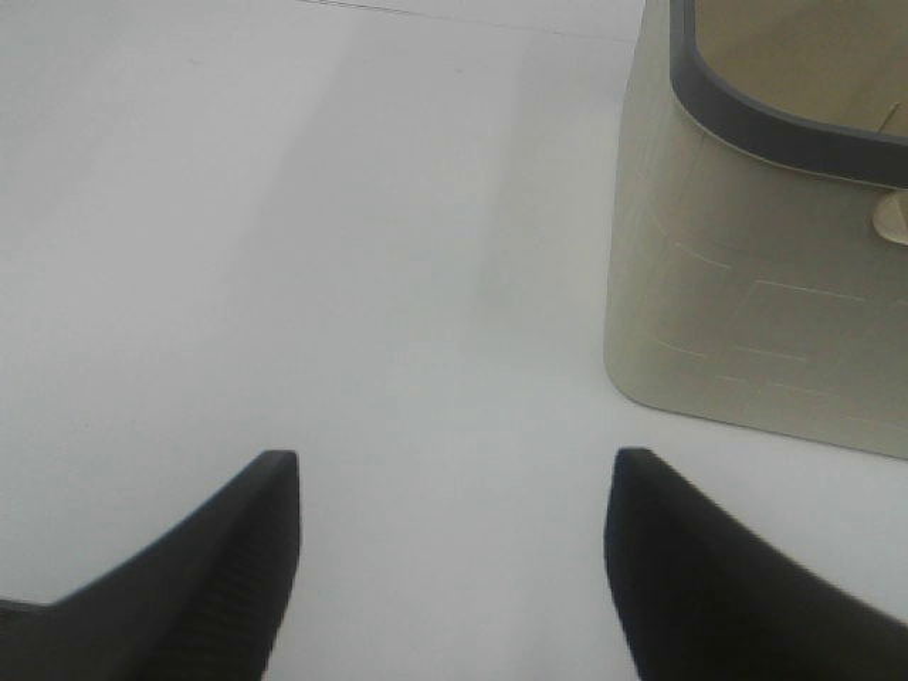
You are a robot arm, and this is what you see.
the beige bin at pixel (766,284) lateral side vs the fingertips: Right.
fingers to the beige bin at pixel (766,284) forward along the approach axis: 18 cm.
